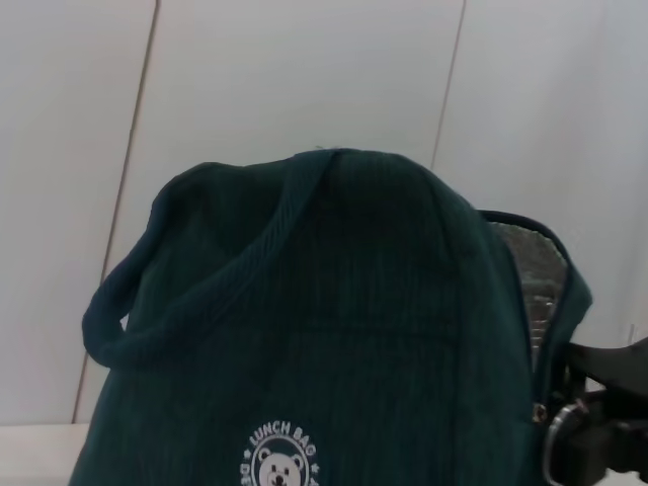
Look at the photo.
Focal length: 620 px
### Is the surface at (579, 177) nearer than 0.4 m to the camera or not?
no

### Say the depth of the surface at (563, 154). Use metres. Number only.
0.957

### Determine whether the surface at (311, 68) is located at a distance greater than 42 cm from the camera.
yes

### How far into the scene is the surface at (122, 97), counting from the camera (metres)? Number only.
0.472

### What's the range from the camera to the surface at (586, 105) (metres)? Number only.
0.985

